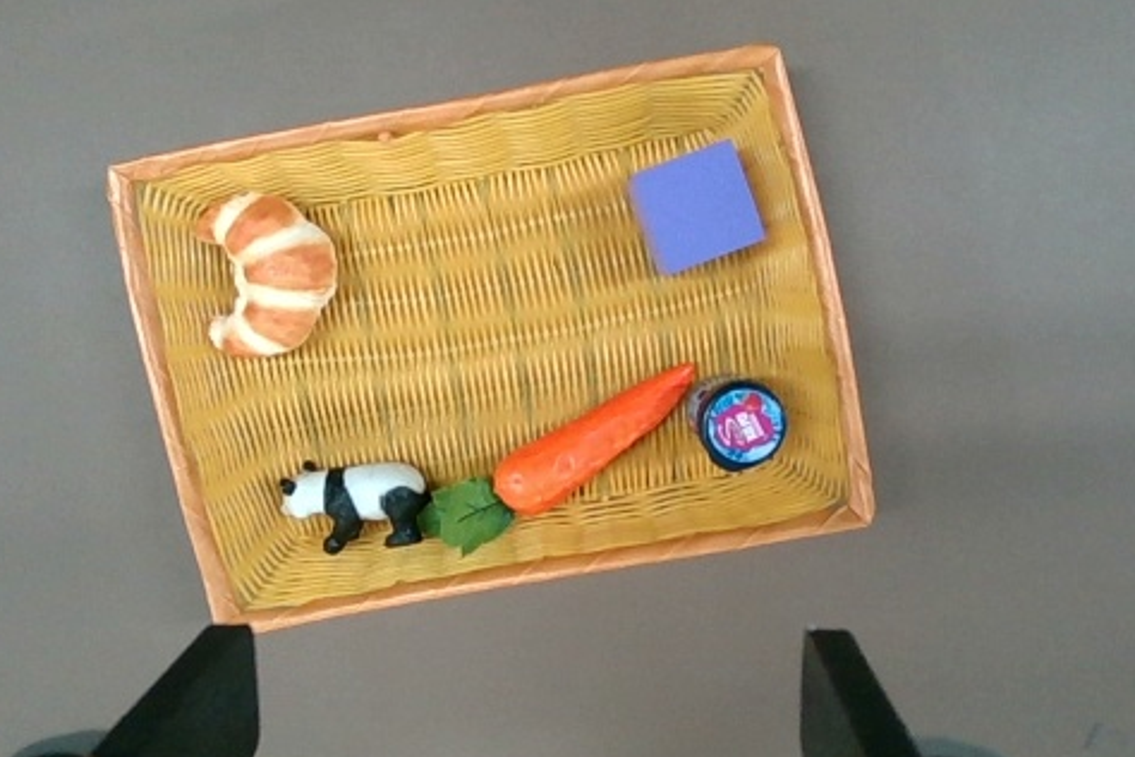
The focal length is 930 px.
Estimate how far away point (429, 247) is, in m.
0.588
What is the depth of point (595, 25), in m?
0.582
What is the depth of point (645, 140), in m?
0.576
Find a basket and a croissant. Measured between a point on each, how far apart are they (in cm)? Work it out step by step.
Basket: at (501, 300), depth ≈ 58.9 cm
Croissant: at (283, 252), depth ≈ 54.2 cm
Difference across the image ≈ 12.6 cm
Depth difference = 58.9 - 54.2 = 4.7 cm
Distance = sqrt(difference across the image^2 + depth difference^2) = sqrt(12.6^2 + 4.7^2) = 13.4 cm
